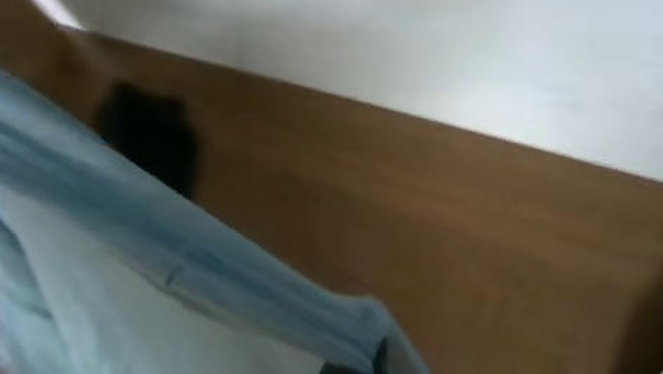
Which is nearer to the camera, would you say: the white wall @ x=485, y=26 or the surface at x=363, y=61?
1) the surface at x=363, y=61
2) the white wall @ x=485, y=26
2)
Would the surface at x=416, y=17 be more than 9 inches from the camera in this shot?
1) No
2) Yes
2)
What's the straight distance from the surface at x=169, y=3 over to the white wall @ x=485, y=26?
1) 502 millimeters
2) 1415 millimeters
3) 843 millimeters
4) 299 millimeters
1)
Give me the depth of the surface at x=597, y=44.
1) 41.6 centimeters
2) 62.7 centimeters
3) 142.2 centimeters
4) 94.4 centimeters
1)
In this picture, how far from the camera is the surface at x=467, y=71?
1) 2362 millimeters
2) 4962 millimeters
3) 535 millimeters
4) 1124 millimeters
3)
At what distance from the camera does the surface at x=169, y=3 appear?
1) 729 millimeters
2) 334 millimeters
1)
